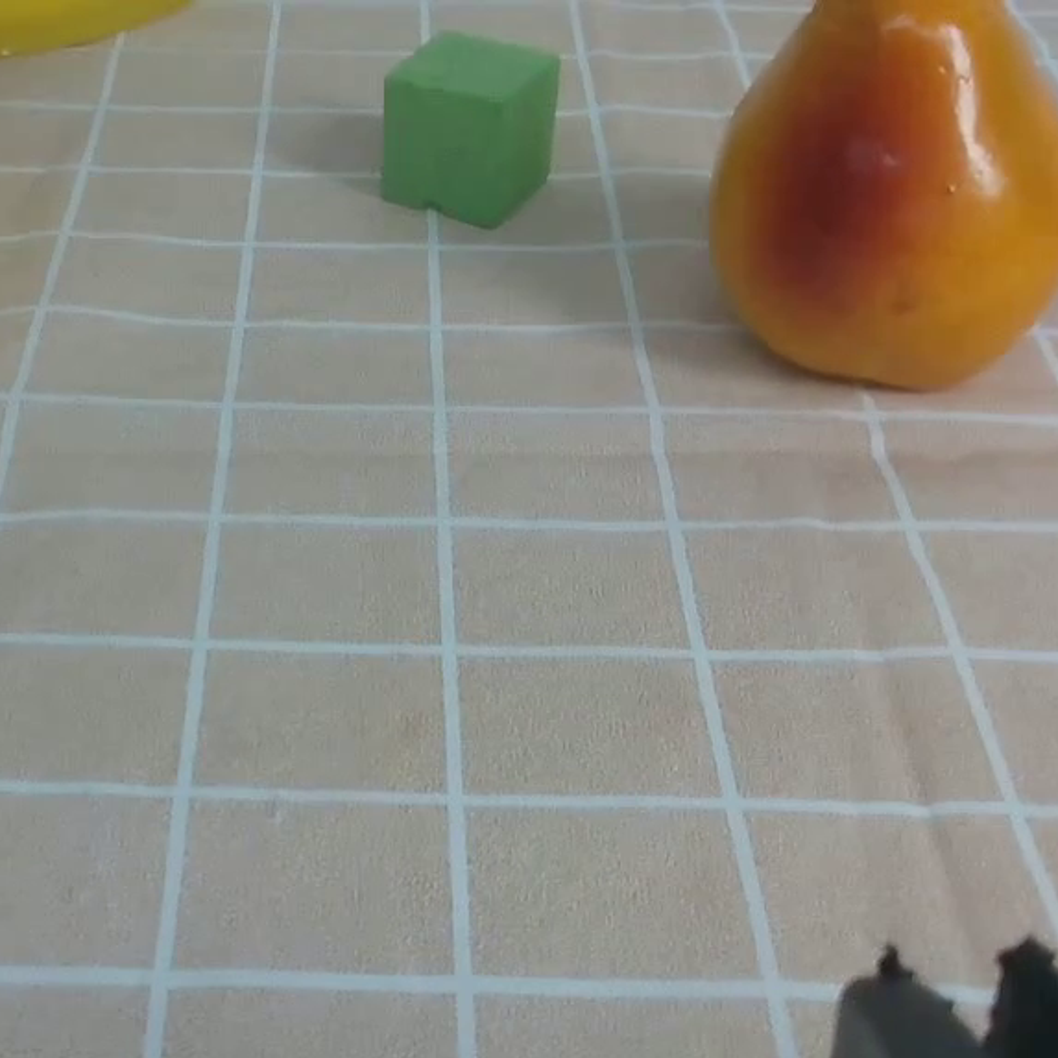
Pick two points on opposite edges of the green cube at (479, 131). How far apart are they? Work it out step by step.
Actual span ≈ 4.5 cm
Endpoints: (385, 119), (553, 141)
Span in the image = √((553 - 385)² + (141 - 119)²) = 169 px
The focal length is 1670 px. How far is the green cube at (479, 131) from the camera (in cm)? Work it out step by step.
Depth = focal length · actual span / span in the image = 1670 · 4.5 / 169 = 44.5 cm
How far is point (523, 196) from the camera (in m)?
0.452
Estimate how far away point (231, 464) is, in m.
0.372
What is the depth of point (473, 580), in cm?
34.3
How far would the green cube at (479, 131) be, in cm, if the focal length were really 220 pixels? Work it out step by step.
Depth = focal length · actual span / span in the image = 220 · 4.5 / 169 = 5.9 cm
